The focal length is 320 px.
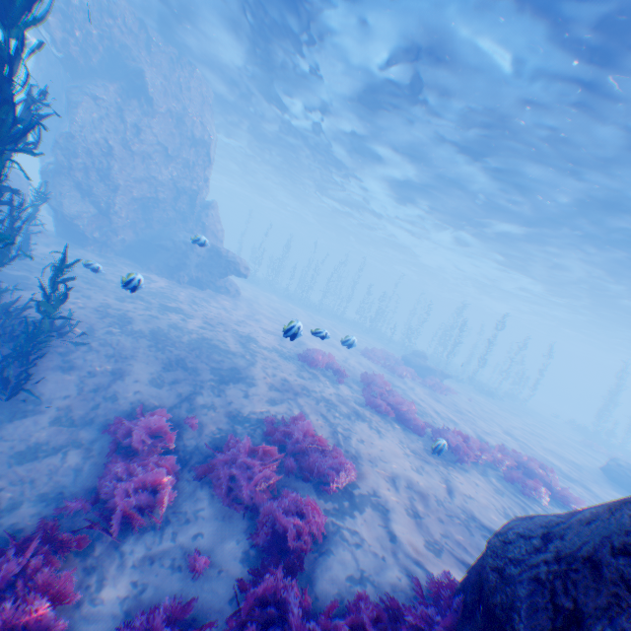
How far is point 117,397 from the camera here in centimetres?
766

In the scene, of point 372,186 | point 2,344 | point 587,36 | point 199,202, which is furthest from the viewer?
point 372,186

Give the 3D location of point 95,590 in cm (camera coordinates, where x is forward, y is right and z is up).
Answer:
(429, -299, -373)

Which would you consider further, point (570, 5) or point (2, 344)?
point (570, 5)

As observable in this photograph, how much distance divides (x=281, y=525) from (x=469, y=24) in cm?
1422

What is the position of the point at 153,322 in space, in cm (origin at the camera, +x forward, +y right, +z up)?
(1147, -590, -27)

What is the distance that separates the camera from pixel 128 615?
4.12 m

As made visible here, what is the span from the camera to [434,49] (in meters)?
11.1

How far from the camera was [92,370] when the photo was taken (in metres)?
8.11

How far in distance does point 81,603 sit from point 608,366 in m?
103

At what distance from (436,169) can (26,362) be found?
2097 centimetres

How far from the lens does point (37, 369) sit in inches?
293

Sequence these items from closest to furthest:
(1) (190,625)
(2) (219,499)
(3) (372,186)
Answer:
1. (1) (190,625)
2. (2) (219,499)
3. (3) (372,186)

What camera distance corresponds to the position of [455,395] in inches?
912

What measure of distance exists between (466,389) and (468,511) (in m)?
23.1

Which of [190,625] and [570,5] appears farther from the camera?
[570,5]

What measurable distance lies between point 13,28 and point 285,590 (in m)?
8.94

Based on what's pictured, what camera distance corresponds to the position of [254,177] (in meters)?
43.0

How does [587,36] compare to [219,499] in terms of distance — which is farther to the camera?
[587,36]

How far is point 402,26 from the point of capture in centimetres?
1073

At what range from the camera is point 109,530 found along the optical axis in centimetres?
504

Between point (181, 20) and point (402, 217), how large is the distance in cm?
2262

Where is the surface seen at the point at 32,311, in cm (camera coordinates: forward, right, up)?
(899, -808, 13)
